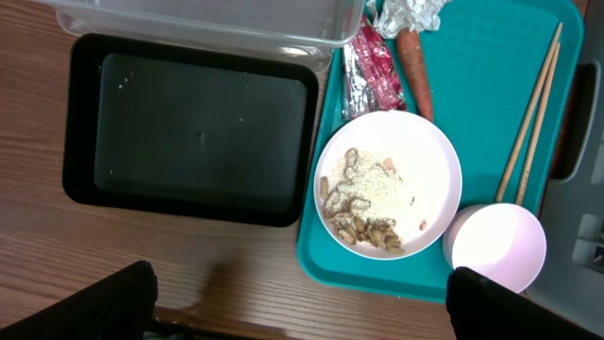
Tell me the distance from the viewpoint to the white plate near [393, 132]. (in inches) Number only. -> 15.0
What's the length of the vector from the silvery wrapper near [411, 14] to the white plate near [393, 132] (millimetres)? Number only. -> 136
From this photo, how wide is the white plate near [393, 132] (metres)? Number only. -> 0.186
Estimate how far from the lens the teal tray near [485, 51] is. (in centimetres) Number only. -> 38.9
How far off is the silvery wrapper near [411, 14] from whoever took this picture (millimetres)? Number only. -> 349
